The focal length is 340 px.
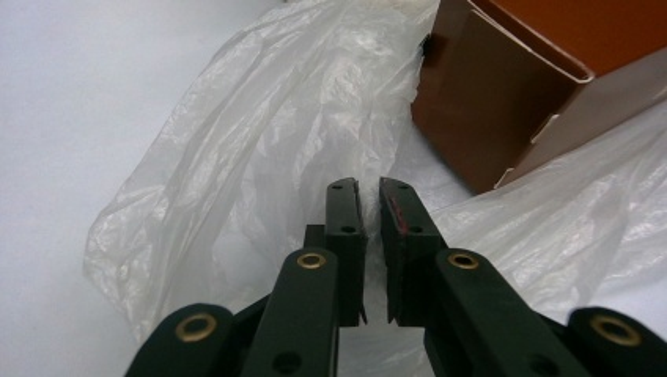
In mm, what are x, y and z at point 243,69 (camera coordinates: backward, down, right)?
(-144, -50, -38)

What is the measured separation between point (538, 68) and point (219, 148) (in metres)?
0.099

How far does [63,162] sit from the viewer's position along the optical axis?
121 millimetres

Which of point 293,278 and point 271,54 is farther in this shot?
point 271,54

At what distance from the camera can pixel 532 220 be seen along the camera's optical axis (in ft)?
0.336

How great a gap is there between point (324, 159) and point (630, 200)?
9.8 centimetres

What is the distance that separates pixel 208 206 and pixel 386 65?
9.0 centimetres

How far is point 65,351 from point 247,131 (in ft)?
0.275

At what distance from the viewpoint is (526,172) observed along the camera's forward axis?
10.2 cm

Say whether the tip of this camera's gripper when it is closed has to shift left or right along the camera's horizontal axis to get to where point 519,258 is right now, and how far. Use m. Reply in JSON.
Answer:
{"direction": "right", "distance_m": 0.045}

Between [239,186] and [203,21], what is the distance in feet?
0.330

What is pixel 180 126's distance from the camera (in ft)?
0.397

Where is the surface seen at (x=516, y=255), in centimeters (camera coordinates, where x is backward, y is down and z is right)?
(-9.9, 1.9, 5.3)

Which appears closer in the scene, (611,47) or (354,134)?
(611,47)

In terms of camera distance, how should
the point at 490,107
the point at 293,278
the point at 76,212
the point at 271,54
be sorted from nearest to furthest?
the point at 293,278 → the point at 490,107 → the point at 76,212 → the point at 271,54

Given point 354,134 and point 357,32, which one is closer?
point 354,134

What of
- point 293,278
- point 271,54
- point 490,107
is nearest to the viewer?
point 293,278

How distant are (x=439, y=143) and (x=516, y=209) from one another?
0.031m

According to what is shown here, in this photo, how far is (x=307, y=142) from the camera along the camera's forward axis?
12.0 centimetres

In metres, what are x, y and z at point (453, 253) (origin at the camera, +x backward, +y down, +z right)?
(-0.070, 0.013, 0.025)

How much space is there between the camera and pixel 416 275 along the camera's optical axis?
0.073m

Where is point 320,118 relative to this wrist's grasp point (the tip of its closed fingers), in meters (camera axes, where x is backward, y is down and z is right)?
(-0.012, -0.033, -0.015)

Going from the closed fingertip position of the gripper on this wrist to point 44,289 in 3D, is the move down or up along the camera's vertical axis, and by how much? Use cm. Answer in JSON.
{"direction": "down", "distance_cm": 2.2}

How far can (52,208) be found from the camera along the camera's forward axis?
4.39 inches

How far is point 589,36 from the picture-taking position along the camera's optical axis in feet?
0.270

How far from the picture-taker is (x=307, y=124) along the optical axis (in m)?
0.125

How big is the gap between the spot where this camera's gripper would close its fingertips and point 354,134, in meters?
0.027
